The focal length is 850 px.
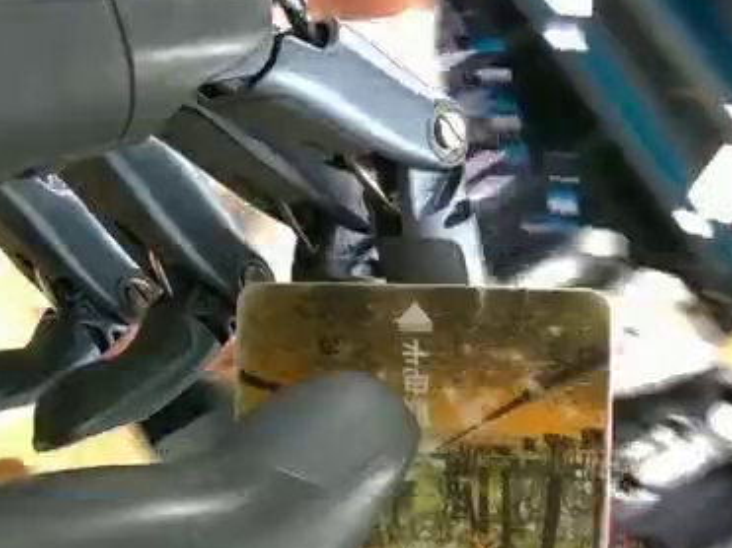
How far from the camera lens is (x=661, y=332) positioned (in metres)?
1.74

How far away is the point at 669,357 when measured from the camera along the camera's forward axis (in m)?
1.72

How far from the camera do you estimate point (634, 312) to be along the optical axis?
177.0 cm

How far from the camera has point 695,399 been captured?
1721mm

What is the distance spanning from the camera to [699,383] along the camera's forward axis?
172.2cm

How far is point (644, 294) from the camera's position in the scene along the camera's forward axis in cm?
176.4

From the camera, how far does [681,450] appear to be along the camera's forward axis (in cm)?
167.1

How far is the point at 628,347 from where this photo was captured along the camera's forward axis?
69.06 inches
